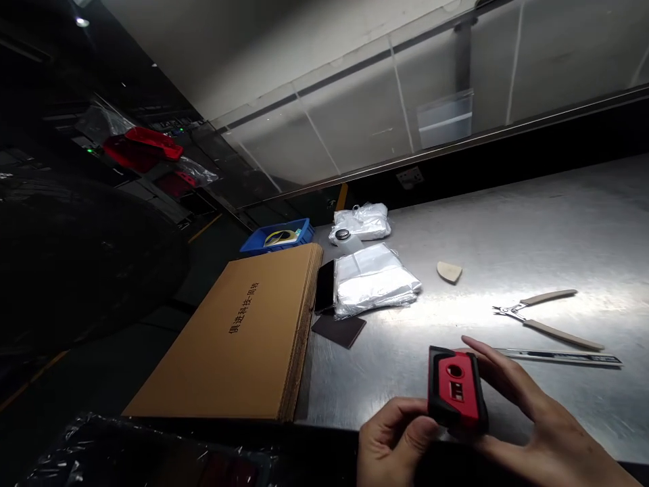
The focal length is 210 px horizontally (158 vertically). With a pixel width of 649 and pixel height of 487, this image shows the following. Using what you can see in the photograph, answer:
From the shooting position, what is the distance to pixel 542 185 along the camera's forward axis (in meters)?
0.56

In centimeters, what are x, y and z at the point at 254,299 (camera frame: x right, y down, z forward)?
(-17.6, 19.1, 55.0)

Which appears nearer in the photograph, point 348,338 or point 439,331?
point 439,331

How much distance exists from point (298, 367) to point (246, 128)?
0.76 m

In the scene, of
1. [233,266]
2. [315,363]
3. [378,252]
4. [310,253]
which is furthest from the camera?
[233,266]

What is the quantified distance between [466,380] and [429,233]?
1.490 feet

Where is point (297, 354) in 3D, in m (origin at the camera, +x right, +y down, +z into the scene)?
(-0.050, 0.279, 0.402)

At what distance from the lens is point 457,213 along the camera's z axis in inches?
23.37

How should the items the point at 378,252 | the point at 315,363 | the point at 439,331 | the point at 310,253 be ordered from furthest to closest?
the point at 310,253 > the point at 378,252 > the point at 315,363 > the point at 439,331

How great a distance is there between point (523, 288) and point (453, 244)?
18.0 cm

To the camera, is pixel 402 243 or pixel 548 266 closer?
pixel 548 266

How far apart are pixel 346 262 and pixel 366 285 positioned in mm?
110

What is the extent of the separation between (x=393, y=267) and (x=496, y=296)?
19.9 centimetres

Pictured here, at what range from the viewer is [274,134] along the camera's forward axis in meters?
0.62

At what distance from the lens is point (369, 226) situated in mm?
618

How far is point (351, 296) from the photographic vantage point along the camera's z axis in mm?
453

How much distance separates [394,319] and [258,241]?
2.017 ft

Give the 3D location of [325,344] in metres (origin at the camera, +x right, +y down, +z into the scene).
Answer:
(0.004, 0.267, 0.419)

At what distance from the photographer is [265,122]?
593 mm

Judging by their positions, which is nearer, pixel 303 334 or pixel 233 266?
pixel 303 334

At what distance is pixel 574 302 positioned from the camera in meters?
0.32

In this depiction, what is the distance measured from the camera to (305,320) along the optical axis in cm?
46.2

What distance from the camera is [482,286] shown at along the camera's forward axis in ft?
1.29
